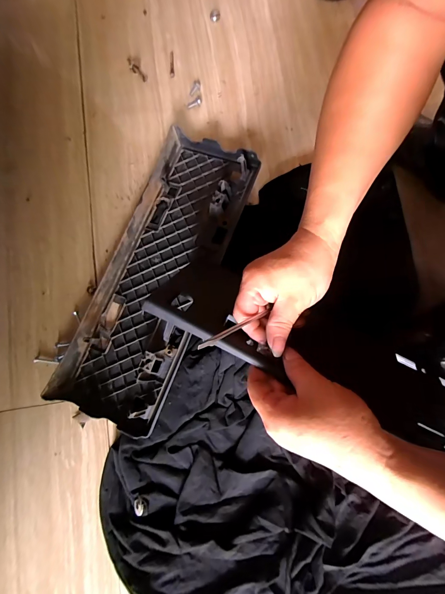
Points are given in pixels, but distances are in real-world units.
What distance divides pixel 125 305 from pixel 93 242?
0.126m

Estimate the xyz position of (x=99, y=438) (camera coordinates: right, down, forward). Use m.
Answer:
(-0.187, 0.214, 0.432)

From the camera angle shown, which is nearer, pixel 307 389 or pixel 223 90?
pixel 307 389

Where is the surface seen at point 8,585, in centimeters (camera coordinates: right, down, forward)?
(-29.7, 39.9, 39.5)

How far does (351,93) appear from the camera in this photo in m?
0.255

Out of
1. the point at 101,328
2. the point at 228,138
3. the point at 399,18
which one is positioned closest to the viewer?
the point at 399,18

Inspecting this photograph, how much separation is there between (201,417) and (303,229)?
29.7 cm

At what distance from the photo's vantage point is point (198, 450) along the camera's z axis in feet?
1.356

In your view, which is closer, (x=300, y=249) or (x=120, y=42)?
(x=300, y=249)

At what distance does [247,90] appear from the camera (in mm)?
537

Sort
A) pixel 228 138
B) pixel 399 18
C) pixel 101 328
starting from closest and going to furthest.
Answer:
pixel 399 18 < pixel 101 328 < pixel 228 138

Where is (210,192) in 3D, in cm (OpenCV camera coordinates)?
(-2.0, -17.5, 47.6)

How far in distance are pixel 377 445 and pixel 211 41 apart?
0.725 meters

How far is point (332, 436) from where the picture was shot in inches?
8.31

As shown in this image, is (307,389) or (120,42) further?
(120,42)

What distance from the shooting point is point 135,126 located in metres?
0.532

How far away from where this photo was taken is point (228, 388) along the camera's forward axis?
16.45 inches

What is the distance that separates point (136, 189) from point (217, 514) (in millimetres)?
528

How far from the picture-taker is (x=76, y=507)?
421mm

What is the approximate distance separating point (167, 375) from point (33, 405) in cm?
21.6

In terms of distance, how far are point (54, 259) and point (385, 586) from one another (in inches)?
27.12

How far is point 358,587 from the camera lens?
39.0 centimetres

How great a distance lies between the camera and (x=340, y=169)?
0.264 metres
